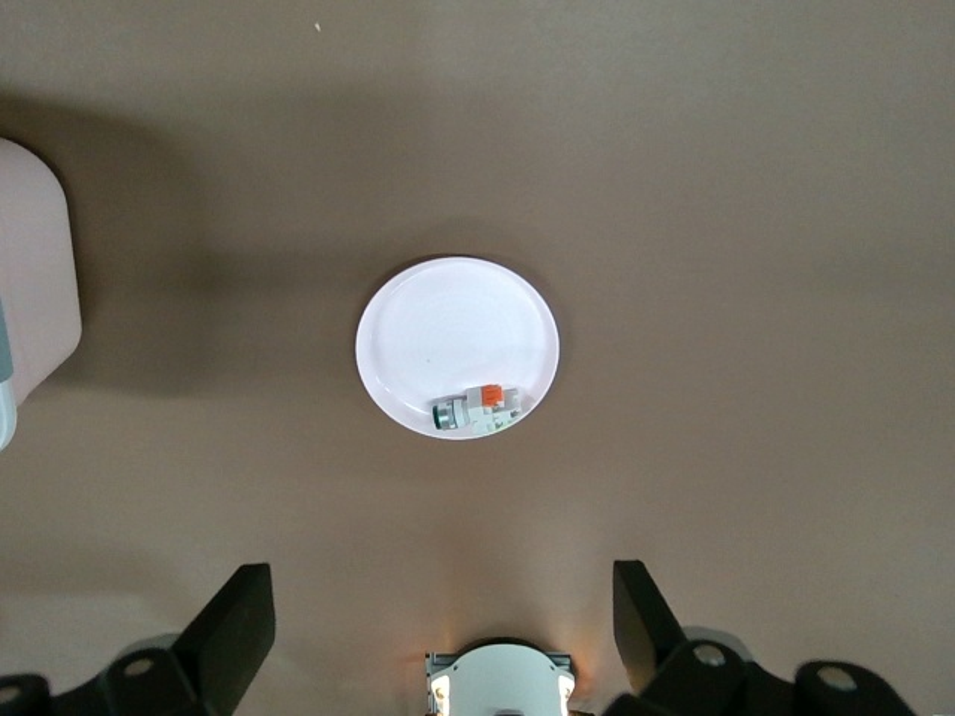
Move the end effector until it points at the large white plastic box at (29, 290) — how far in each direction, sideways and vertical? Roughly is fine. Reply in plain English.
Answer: The end effector points straight at the large white plastic box at (29, 290) after shifting 322 millimeters left and 81 millimeters up.
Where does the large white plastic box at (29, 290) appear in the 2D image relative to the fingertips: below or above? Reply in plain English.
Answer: In the 2D image, the large white plastic box at (29, 290) is above the fingertips.
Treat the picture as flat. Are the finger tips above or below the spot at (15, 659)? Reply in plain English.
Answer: In the picture, the finger tips are above the spot at (15, 659).
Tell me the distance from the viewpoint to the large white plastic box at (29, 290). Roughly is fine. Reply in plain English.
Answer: The large white plastic box at (29, 290) lies at roughly 425 millimeters from the camera.
